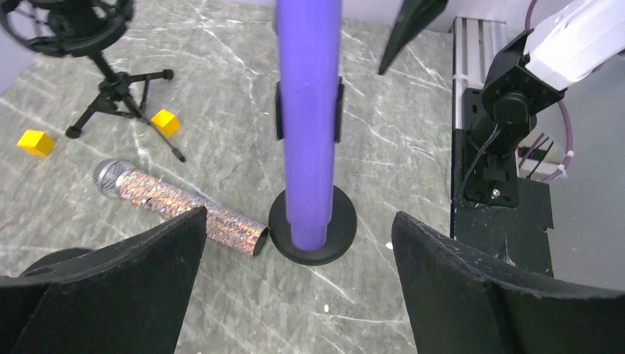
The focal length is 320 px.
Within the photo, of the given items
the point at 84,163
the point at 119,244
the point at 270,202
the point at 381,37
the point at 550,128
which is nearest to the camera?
the point at 119,244

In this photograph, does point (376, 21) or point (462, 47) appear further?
point (376, 21)

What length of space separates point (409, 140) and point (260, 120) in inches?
8.79

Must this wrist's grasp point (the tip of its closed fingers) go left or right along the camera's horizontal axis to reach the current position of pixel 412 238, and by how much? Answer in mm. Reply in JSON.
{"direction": "right", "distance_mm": 44}

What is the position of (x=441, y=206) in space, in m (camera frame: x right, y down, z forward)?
(0.169, 0.036, 0.415)

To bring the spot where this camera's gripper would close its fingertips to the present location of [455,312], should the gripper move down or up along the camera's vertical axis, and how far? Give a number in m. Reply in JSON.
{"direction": "down", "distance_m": 0.018}

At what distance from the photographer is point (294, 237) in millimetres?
228

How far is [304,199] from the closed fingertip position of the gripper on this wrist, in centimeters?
5.5

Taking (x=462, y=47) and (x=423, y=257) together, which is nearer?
(x=423, y=257)

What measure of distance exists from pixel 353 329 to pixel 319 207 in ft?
0.66

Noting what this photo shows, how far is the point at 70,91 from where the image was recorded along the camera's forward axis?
1.669ft

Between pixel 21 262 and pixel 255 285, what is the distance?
28.4 centimetres

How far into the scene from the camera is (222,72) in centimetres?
53.1

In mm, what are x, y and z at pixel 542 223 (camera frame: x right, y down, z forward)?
(292, 56, 399)

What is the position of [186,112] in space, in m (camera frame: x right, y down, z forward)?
(-0.194, -0.103, 0.489)

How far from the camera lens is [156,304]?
0.10m

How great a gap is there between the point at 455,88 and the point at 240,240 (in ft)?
1.36

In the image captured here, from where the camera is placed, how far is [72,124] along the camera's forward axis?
476 millimetres

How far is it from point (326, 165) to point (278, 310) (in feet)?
0.74

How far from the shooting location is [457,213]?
1.337 ft

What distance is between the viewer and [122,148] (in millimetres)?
457

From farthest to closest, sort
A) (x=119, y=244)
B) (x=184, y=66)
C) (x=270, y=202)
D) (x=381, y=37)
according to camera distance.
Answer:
(x=381, y=37)
(x=184, y=66)
(x=270, y=202)
(x=119, y=244)

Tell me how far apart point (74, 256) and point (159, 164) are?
0.487ft

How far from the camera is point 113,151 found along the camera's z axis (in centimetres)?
45.4

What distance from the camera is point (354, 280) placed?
369mm

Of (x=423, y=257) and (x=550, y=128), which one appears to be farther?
(x=550, y=128)

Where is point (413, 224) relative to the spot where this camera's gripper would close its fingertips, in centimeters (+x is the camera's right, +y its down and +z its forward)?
(4.5, 0.0, -2.7)
